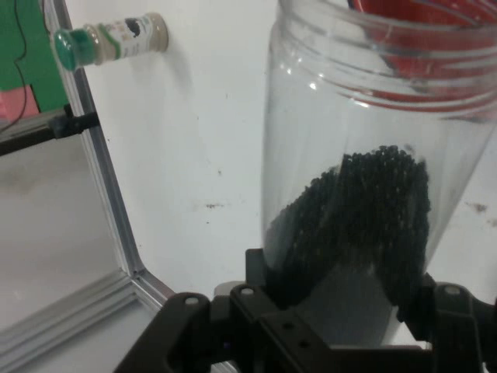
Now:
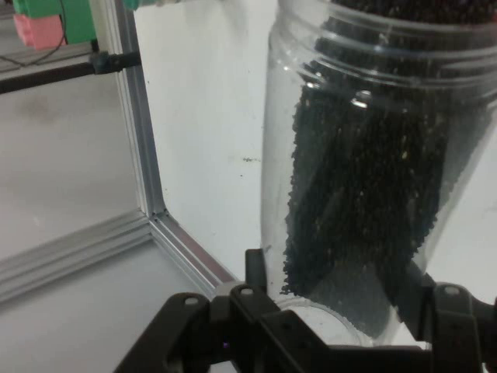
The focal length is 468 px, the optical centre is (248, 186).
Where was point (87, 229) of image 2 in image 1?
[67, 297]
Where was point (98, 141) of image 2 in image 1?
[76, 204]
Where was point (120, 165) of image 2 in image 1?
[100, 225]
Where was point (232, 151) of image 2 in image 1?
[196, 199]
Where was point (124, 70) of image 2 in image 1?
[87, 131]
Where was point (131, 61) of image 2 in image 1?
[91, 121]
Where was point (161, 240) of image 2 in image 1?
[146, 299]
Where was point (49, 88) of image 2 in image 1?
[24, 158]
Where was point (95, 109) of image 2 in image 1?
[72, 172]
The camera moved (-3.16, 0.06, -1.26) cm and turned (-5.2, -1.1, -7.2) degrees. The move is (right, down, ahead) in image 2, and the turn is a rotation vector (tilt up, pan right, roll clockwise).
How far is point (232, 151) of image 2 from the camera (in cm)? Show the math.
Same point in image 1: (196, 199)
Lens distortion: small
With the camera's turn undone = (196, 199) rotated by (5.2, 1.1, 7.2) degrees = (206, 151)
Disparity in x = 206 - 232 = -26 px
Pixels from centre = 206 - 248 = -42 px
Depth = (focal length * move right - pixels from centre * move ahead) / disparity = (468 * (-3.16) - (-42) * (-1.26)) / (-26) = (-1478.88 - 52.92) / (-26) = -1531.8 / (-26) = 58.9 cm
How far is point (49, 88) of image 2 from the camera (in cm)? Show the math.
Same point in image 1: (24, 158)
Lens distortion: small
With the camera's turn undone = (24, 158) rotated by (5.2, 1.1, 7.2) degrees = (40, 88)
Disparity in x = 40 - 49 = -9 px, too small to triangulate
Depth: about 201.8 cm
